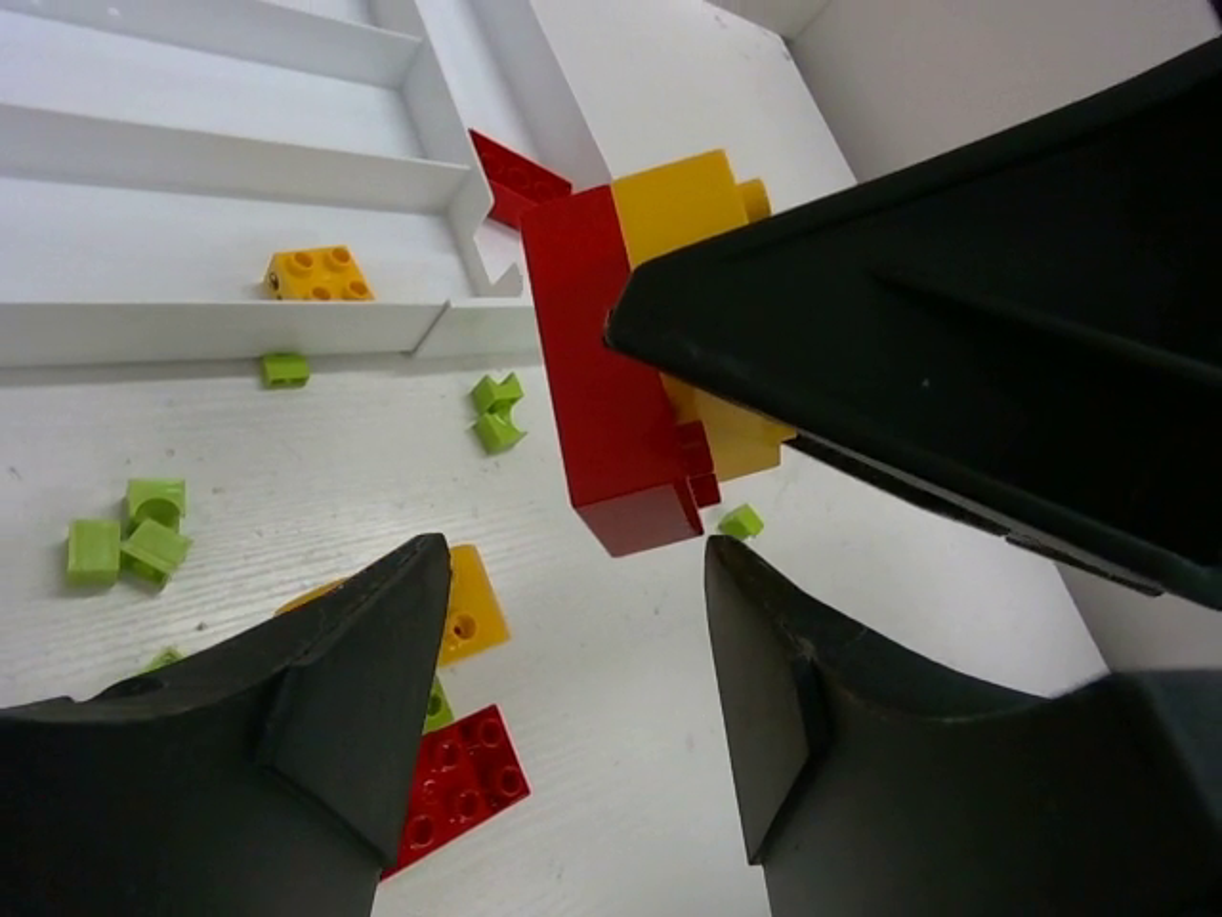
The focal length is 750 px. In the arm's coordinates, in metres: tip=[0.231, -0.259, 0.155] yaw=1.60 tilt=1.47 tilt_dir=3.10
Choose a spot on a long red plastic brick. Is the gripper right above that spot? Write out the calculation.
Long red plastic brick: pixel (631, 491)
Going straight down, the gripper lands at: (585, 550)
Error right in the image ≈ -0.010 m, ignoring height (the point only appears right of the landing spot because of the viewpoint)
Error up in the image ≈ -0.005 m, ignoring height (the point only appears above the landing spot because of the viewpoint)
Image right, in the arm's axes = (cos(yaw), sin(yaw)) = (cos(1.60), sin(1.60)) = (-0.029, 1.000)
Image up, in the arm's axes = (-sin(yaw), cos(yaw)) = (-1.000, -0.029)
Move = error right × image right + error up × image up = -0.010 × (-0.029, 1.000) + (-0.005) × (-1.000, -0.029) = (0.005, -0.010) m
Goal = tip + move = (0.231, -0.259) + (0.005, -0.010) = (0.236, -0.269) m
Distance to move = √(0.005² + (-0.010)²) = 0.011 m
Lined up (within 0.02 m)? 0.011 < 0.02, so yes
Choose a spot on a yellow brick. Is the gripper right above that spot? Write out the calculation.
Yellow brick: pixel (325, 276)
Going straight down, the gripper lands at: (585, 550)
Error right in the image ≈ -0.048 m
Error up in the image ≈ 0.158 m
Image right, in the arm's axes = (cos(yaw), sin(yaw)) = (cos(1.60), sin(1.60)) = (-0.029, 1.000)
Image up, in the arm's axes = (-sin(yaw), cos(yaw)) = (-1.000, -0.029)
Move = error right × image right + error up × image up = -0.048 × (-0.029, 1.000) + 0.158 × (-1.000, -0.029) = (-0.157, -0.053) m
Goal = tip + move = (0.231, -0.259) + (-0.157, -0.053) = (0.074, -0.312) m
Distance to move = √((-0.157)² + (-0.053)²) = 0.166 m
Lined up (within 0.02 m)? 0.166 ≥ 0.02, so no
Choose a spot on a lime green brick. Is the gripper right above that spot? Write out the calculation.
Lime green brick: pixel (90, 535)
Going straight down, the gripper lands at: (585, 550)
Error right in the image ≈ -0.091 m
Error up in the image ≈ 0.036 m
Image right, in the arm's axes = (cos(yaw), sin(yaw)) = (cos(1.60), sin(1.60)) = (-0.029, 1.000)
Image up, in the arm's axes = (-sin(yaw), cos(yaw)) = (-1.000, -0.029)
Move = error right × image right + error up × image up = -0.091 × (-0.029, 1.000) + 0.036 × (-1.000, -0.029) = (-0.033, -0.092) m
Goal = tip + move = (0.231, -0.259) + (-0.033, -0.092) = (0.198, -0.351) m
Distance to move = √((-0.033)² + (-0.092)²) = 0.098 m
Lined up (within 0.02 m)? 0.098 ≥ 0.02, so no
